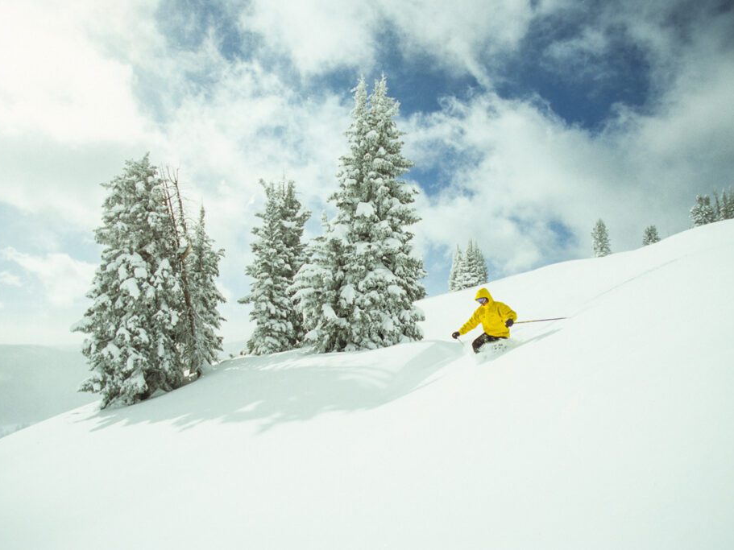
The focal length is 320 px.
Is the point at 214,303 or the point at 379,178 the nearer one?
the point at 379,178

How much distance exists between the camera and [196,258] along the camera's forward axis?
19227mm

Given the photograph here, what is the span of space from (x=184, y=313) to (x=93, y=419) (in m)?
4.89

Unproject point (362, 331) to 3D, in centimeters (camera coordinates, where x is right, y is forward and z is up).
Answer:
(-19, 1319, -234)

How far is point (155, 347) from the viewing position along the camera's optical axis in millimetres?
13561

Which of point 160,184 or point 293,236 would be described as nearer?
point 160,184

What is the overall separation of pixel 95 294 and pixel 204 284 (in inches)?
251

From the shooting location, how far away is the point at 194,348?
15.3m

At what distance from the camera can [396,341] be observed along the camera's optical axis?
13.2m

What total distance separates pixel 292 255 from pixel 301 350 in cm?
886

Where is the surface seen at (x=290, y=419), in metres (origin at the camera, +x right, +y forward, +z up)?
(-1.71, 7.18, -3.25)

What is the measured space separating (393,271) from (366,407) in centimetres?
764

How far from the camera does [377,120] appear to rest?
15.2 m

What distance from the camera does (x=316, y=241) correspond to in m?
14.7

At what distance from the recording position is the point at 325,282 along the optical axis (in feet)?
45.8

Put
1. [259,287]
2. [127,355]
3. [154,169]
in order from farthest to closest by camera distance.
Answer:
[259,287], [154,169], [127,355]

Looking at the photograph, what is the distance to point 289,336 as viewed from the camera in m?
20.7

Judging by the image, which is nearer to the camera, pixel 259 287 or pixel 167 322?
pixel 167 322

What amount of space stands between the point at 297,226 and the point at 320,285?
991 cm

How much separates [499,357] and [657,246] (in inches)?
1008

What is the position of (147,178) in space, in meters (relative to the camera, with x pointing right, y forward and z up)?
(-10.30, 15.26, 4.54)

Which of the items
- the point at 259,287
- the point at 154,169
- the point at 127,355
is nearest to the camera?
the point at 127,355

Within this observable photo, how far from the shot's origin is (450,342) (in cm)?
1308
